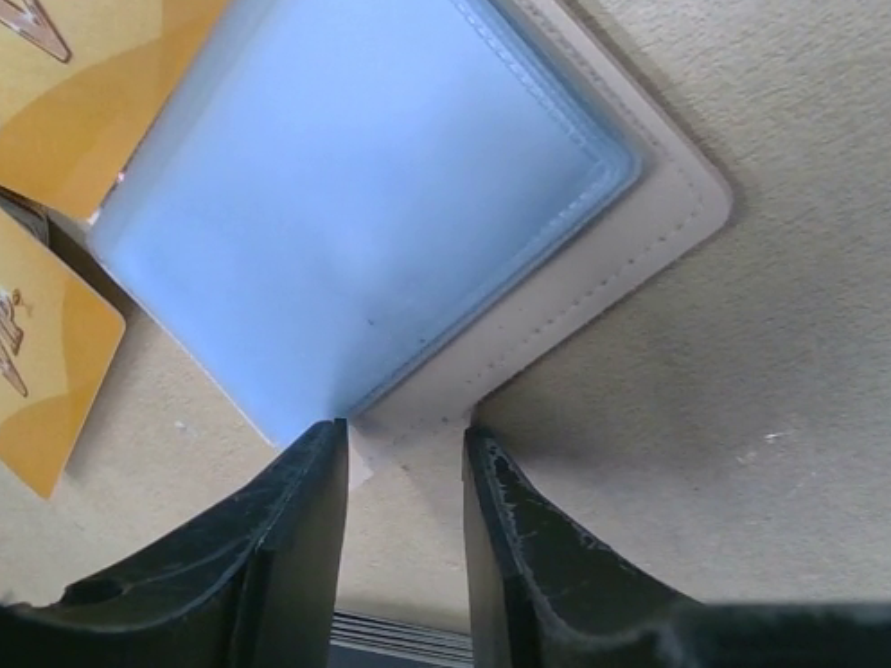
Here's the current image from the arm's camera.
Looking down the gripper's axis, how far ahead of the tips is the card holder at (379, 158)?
21 millimetres
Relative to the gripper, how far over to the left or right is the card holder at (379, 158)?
3 millimetres to the left
